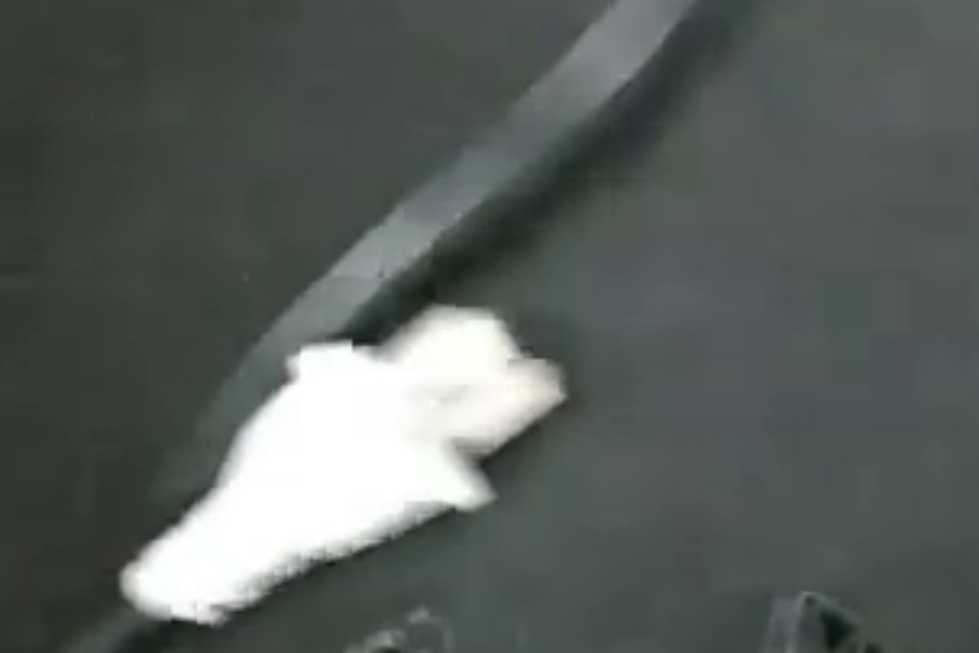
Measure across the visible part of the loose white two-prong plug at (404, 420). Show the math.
True span ≈ 4.9 cm
Edge pixels: (179, 520), (545, 358)
Span in pixels = sqrt((545 - 179)^2 + (520 - 358)^2) = 400 px
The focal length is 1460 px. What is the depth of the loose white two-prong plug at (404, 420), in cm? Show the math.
Distance = focal length * true span / span in pixels = 1460 * 4.9 / 400 = 17.9 cm
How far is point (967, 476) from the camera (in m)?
0.19
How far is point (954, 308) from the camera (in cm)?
18.4
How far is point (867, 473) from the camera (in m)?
0.18
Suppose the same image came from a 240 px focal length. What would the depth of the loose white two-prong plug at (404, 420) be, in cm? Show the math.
Distance = focal length * true span / span in pixels = 240 * 4.9 / 400 = 2.9 cm
